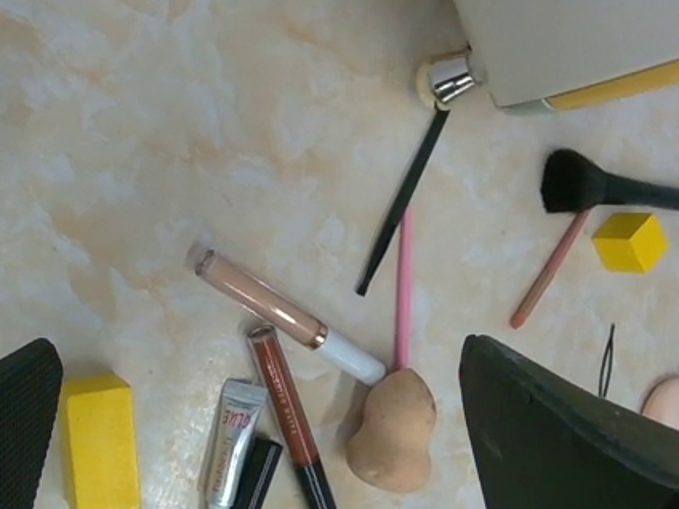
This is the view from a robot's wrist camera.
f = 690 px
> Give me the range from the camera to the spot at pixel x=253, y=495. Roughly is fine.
approximately 30 centimeters
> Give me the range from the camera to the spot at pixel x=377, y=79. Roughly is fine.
approximately 34 centimeters
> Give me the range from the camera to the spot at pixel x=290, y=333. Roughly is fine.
approximately 31 centimeters
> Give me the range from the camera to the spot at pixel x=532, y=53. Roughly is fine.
approximately 27 centimeters
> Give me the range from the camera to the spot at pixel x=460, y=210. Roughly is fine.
approximately 37 centimeters
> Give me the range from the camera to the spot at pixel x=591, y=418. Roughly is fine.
approximately 10 centimeters
